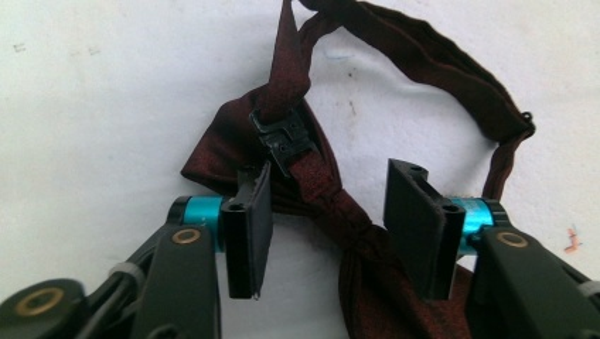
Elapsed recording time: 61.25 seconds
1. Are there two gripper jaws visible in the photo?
Yes, two gripper jaws are visible, one on each side.
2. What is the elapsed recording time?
The elapsed recording time is 61.25 seconds.
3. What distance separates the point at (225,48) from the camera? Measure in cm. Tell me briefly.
13.0 centimeters from the camera.
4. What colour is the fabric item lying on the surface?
The fabric item is a dark maroon colour.
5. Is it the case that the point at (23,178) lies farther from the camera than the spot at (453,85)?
no
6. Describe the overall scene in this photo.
A dark reddish fabric item that looks like a pre-tied necktie lies on a pale surface, with its neck loop spread out and a black plastic piece near the knot. The two black jaws of a gripper, with bright blue parts behind them, reach in from the lower part of the view.
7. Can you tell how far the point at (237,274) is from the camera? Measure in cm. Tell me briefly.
Somewhere near 7.2 centimeters.
